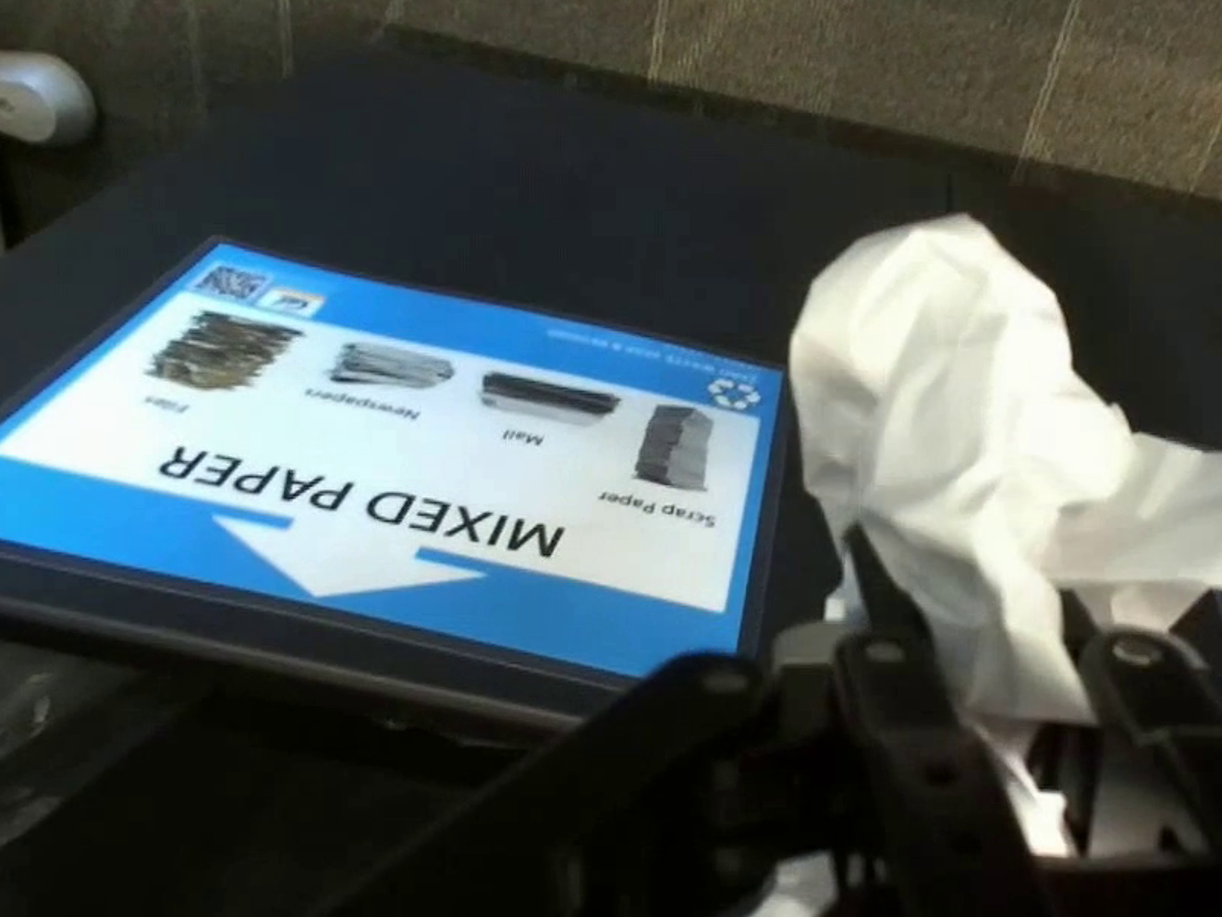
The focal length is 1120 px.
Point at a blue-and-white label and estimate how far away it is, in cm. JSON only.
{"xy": [403, 455], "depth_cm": 43.4}
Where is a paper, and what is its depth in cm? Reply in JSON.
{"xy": [958, 482], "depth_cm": 13.8}
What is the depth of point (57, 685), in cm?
45.8
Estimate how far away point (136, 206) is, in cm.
55.6
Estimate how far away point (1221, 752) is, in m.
0.098
